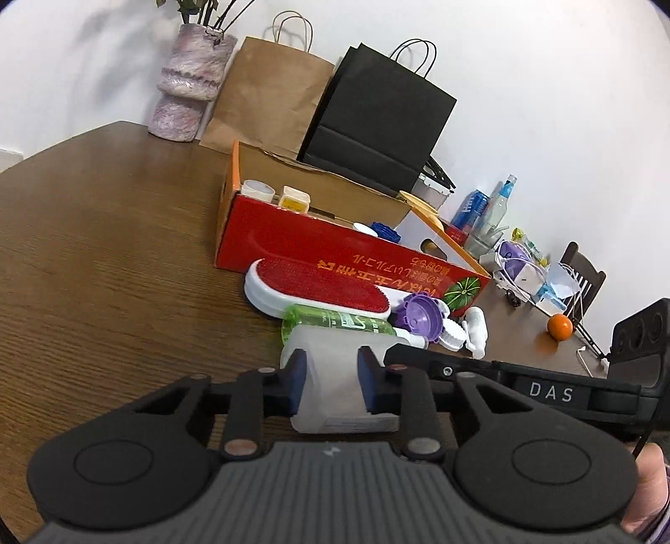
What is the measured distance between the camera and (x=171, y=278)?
0.732 ft

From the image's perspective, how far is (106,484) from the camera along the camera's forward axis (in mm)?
38

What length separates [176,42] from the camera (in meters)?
0.413

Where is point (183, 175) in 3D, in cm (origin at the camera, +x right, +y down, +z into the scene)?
(-21.6, -14.8, 39.7)

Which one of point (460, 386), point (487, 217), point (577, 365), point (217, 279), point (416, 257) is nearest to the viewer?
point (460, 386)

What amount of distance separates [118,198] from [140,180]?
0.226ft

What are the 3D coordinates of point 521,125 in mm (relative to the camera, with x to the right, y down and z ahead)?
(568, -463, 737)

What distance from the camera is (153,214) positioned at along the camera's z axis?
284mm

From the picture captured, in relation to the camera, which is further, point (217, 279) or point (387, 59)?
point (387, 59)

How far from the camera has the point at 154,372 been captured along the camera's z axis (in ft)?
0.500

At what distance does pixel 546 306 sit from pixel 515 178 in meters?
0.392

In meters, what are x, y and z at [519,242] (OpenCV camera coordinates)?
(0.610, -0.121, 0.897)

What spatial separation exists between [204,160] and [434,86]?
495 millimetres

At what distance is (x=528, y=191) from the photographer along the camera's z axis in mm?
868

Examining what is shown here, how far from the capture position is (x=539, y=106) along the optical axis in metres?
0.703

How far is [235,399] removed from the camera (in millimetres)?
80

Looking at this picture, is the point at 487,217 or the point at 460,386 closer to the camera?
the point at 460,386

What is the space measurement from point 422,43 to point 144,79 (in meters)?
0.666

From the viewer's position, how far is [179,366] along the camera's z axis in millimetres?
166

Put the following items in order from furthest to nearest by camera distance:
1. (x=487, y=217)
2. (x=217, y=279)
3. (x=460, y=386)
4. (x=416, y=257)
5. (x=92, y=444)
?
(x=487, y=217) → (x=416, y=257) → (x=217, y=279) → (x=460, y=386) → (x=92, y=444)

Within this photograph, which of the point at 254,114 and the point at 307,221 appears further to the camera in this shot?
the point at 254,114

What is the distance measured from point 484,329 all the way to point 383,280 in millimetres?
148

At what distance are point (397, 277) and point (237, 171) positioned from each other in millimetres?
191
